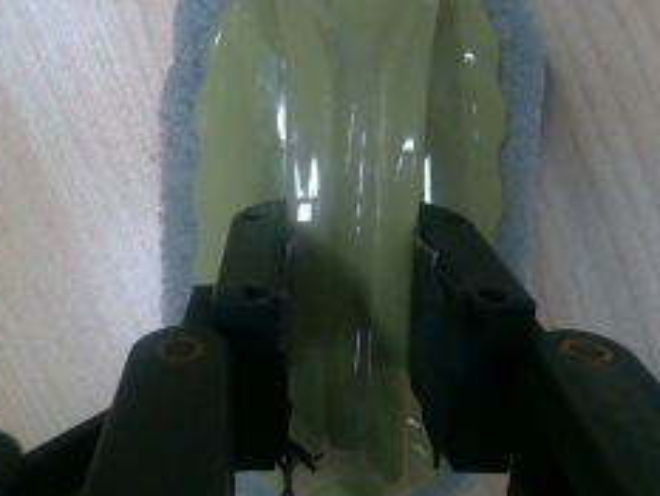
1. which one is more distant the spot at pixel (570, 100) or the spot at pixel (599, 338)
The spot at pixel (570, 100).
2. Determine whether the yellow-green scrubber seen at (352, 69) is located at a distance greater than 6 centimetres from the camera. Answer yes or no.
Yes.
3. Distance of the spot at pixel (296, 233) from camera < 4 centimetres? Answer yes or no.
No.
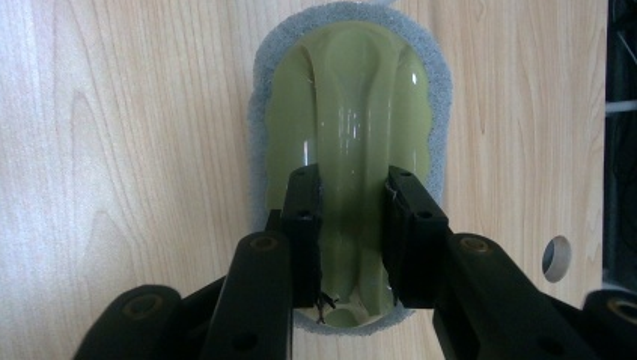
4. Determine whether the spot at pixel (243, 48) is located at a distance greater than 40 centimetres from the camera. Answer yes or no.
No.
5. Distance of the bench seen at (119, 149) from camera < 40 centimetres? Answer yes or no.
Yes.
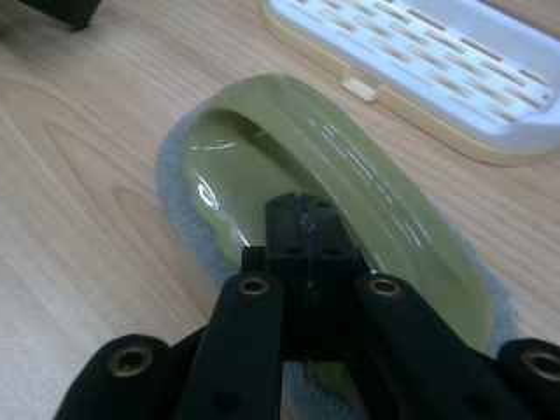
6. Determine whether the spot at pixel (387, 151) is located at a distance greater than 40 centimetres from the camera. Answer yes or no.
No.
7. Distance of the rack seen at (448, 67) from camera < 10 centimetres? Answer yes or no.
No.
